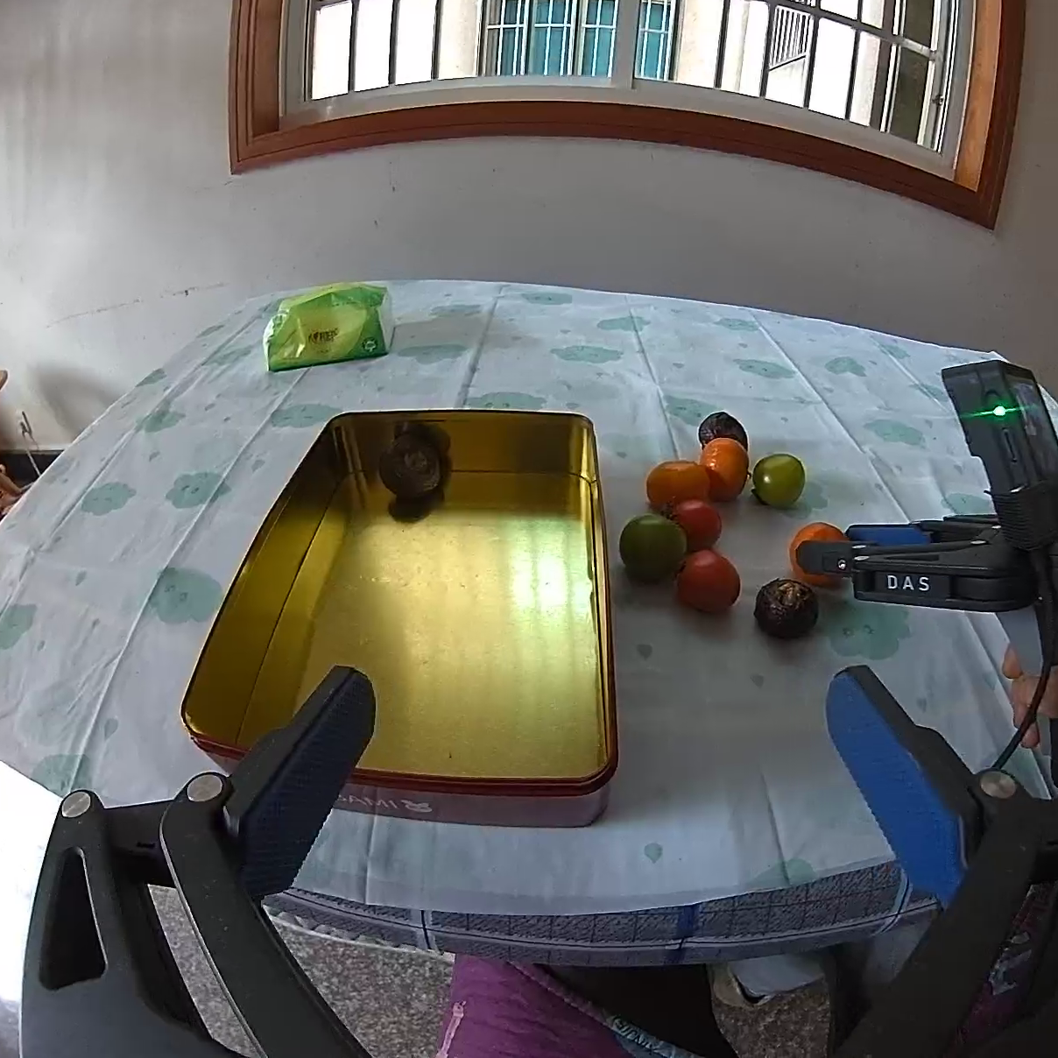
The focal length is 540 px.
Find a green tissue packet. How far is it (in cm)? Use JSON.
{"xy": [327, 325], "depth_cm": 46.9}
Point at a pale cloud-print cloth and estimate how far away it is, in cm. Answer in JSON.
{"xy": [781, 735], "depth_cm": 22.8}
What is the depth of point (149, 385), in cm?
45.4
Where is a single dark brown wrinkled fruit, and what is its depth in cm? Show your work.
Pixel: (415, 465)
Edge pixels: (389, 445), (435, 491)
Span in pixels = sqrt((435 - 389)^2 + (491 - 445)^2) = 65 px
Physical span: about 4.2 cm
Distance = focal length * physical span / span in pixels = 540 * 4.2 / 65 = 34.9 cm
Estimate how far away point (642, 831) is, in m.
0.191
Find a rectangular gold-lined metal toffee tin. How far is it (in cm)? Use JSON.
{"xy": [440, 761], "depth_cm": 20.8}
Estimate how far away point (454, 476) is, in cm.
35.8
